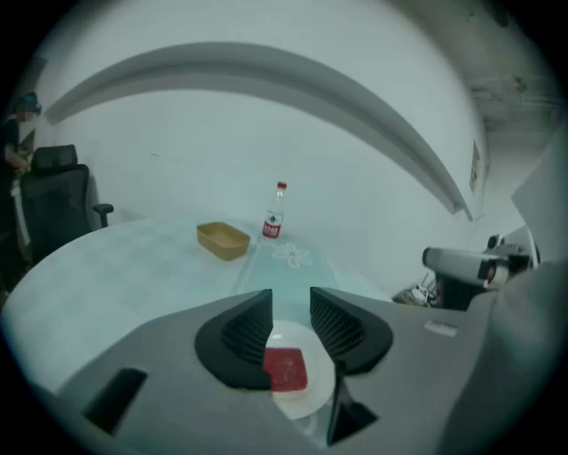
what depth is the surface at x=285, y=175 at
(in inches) About 24.3in
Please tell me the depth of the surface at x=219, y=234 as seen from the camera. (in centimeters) About 45.3cm
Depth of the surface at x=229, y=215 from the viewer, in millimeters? About 640mm
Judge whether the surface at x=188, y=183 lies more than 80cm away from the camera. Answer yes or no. No
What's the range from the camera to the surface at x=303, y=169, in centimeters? About 61.8cm
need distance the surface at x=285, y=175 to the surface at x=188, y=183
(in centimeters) About 47.8cm
